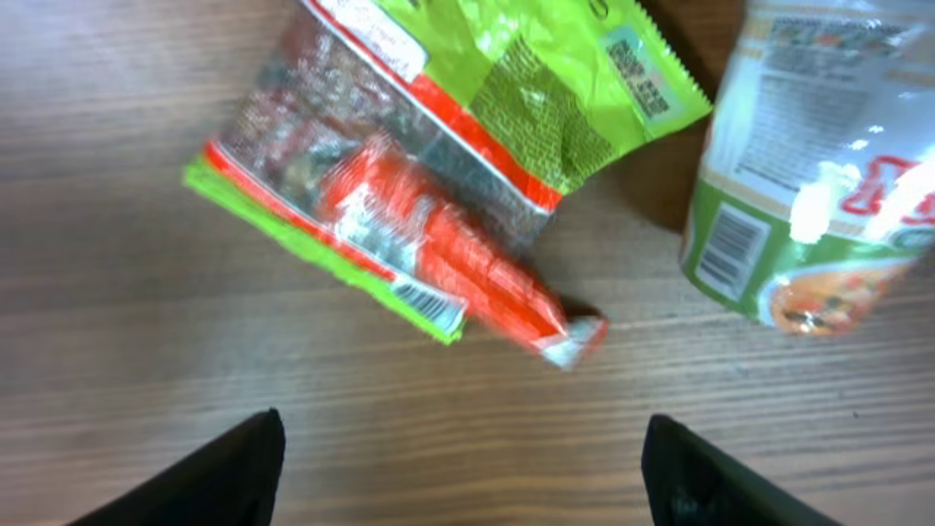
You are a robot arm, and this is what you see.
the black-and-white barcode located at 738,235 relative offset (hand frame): Right 10 cm; up 1 cm; forward 9 cm.
